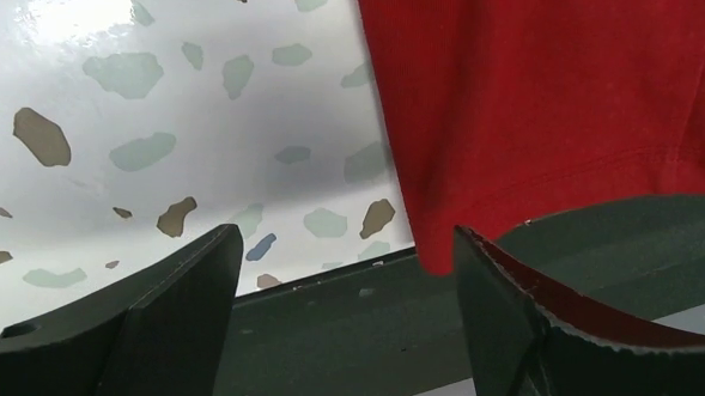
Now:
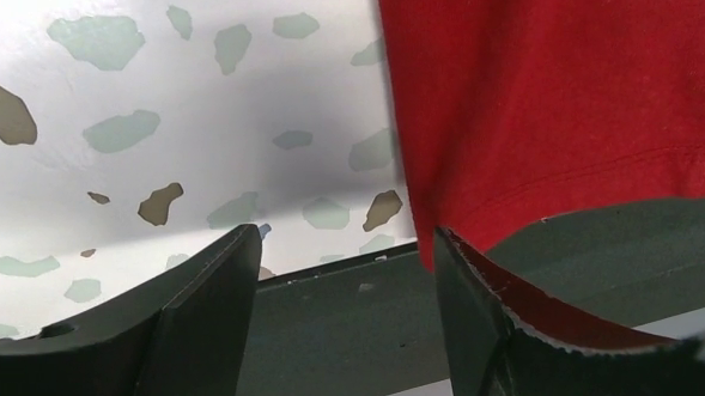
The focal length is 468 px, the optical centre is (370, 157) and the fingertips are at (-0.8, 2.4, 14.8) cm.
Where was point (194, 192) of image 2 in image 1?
[206, 205]
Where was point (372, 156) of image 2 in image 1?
[365, 167]
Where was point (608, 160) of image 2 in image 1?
[585, 162]
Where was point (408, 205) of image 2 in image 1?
[402, 211]
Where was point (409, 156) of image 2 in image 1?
[400, 164]
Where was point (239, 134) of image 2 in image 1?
[245, 151]
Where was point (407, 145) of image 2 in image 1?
[397, 154]
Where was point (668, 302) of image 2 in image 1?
[658, 301]
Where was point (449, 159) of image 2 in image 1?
[434, 167]
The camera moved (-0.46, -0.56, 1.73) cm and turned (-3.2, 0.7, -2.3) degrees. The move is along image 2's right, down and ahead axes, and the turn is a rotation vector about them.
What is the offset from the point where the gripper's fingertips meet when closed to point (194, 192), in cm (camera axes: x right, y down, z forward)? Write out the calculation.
Match in image 1: (206, 205)
Lens distortion: small
With the camera's turn undone = (206, 205) rotated by (3.2, -0.7, 2.3) degrees = (199, 172)
Shift in y = 172 - 192 = -20 px
Pixels from centre = 172 - 157 = 15 px
Depth = (focal length * move down - pixels from centre * move ahead) / shift = (468 * (-0.56) - 15 * 1.73) / (-20) = (-262.08 - 25.95) / (-20) = -288.03 / (-20) = 14.4 cm
Right of the camera = (x - centre x) * depth / focal length = (194 - 370) * 14.4 / 468 = -5.4 cm
Down from the camera = (y - centre y) * depth / focal length = (192 - 157) * 14.4 / 468 = 1.1 cm
Offset = (right, down, depth) - fingertips = (-5.4, 1.1, 14.4) - (-0.8, 2.4, 14.8) = (-4.6, -1.3, -0.4) cm
Would closing now pinch that exact spot? maybe
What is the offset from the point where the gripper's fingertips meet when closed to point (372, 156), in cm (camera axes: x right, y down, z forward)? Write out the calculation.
Match in image 1: (365, 167)
Lens distortion: small
With the camera's turn undone = (365, 167) rotated by (3.2, -0.7, 2.3) degrees = (359, 141)
Shift in y = 141 - 156 = -15 px
Pixels from centre = 141 - 157 = -16 px
Depth = (focal length * move down - pixels from centre * move ahead) / shift = (468 * (-0.56) - (-16) * 1.73) / (-15) = (-262.08 - (-27.68)) / (-15) = -234.4 / (-15) = 15.6 cm
Right of the camera = (x - centre x) * depth / focal length = (372 - 370) * 15.6 / 468 = 0.1 cm
Down from the camera = (y - centre y) * depth / focal length = (156 - 157) * 15.6 / 468 = 0.0 cm
Offset = (right, down, depth) - fingertips = (0.1, 0.0, 15.6) - (-0.8, 2.4, 14.8) = (0.9, -2.4, 0.8) cm
Would closing now pinch that exact spot? no
